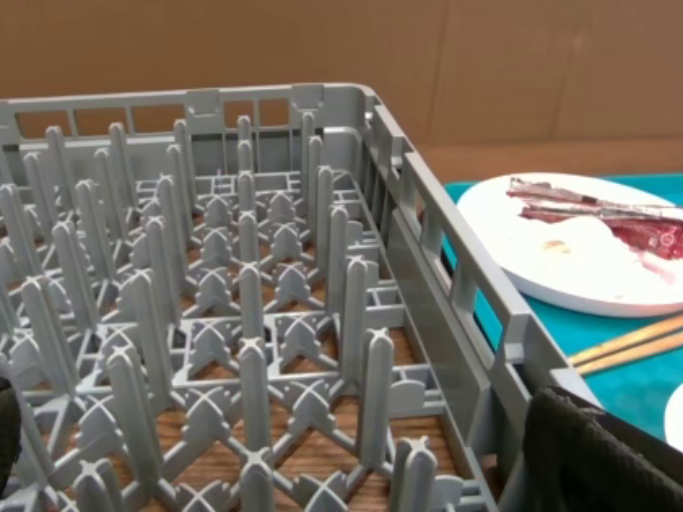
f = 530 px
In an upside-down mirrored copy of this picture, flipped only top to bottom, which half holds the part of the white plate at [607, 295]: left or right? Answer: right
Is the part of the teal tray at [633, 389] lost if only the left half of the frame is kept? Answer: yes
